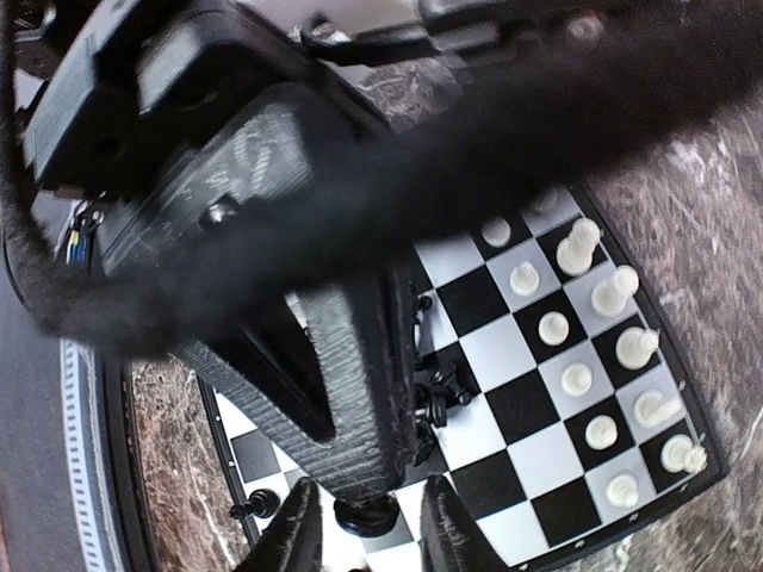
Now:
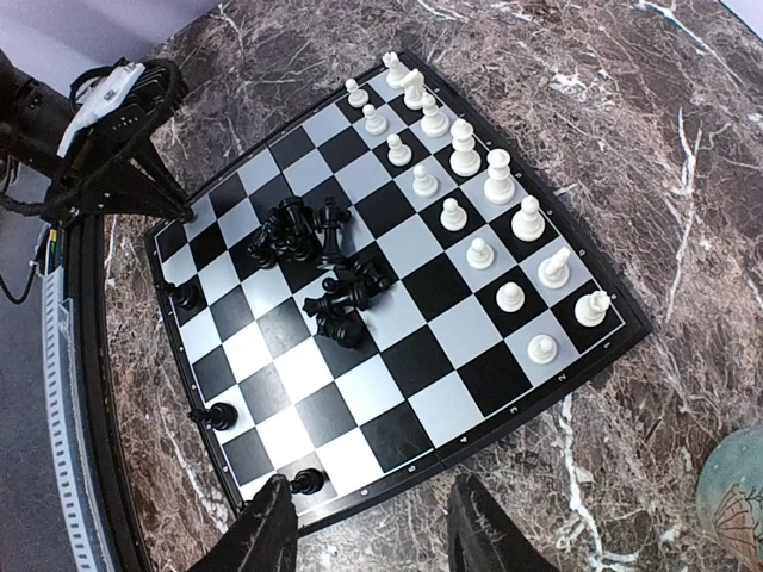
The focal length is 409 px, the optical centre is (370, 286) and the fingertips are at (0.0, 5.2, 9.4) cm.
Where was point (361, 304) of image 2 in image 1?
[438, 422]
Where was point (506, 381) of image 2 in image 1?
[577, 517]
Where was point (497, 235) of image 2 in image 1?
[599, 356]
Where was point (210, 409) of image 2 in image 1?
[250, 496]
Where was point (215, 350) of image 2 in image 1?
[257, 431]
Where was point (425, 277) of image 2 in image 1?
[511, 394]
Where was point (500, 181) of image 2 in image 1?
[614, 296]
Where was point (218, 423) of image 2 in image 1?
[260, 512]
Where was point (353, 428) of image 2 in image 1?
[409, 542]
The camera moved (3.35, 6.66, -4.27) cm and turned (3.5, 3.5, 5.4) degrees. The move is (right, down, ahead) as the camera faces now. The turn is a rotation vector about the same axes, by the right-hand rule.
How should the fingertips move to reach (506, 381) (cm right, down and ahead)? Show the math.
Match in image 1: (577, 517)
Lens distortion: too large to triangulate
Estimated depth: about 21.1 cm
Right of the camera: about 7.4 cm
Down from the camera: about 5.2 cm
Offset = (right, down, depth) - fingertips = (7.4, 5.2, 21.1) - (0.0, 5.2, 9.4) = (7.4, 0.0, 11.7) cm
Between the fingers? no
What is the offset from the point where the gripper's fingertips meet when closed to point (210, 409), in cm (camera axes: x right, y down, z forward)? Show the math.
Match in image 1: (250, 496)
Lens distortion: too large to triangulate
Estimated depth: about 24.5 cm
Right of the camera: about -10.4 cm
Down from the camera: about 8.0 cm
Offset = (right, down, depth) - fingertips = (-10.4, 8.0, 24.5) - (0.0, 5.2, 9.4) = (-10.4, 2.8, 15.1) cm
Between the fingers? no
